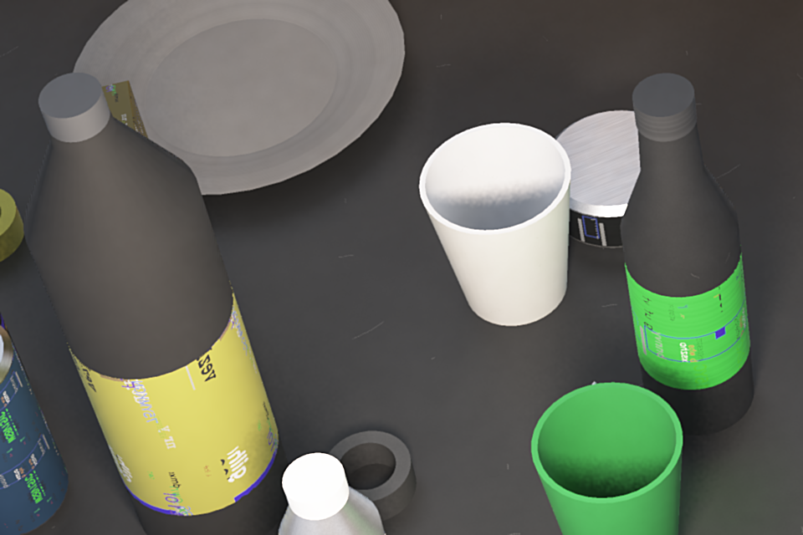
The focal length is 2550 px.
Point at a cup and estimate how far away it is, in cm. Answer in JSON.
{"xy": [497, 197], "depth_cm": 146.5}
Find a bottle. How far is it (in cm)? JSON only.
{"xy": [685, 267], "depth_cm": 128.1}
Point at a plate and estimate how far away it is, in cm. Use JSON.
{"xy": [251, 79], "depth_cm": 162.2}
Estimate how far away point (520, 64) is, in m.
1.597
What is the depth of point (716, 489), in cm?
135.7
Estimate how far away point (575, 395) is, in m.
1.284
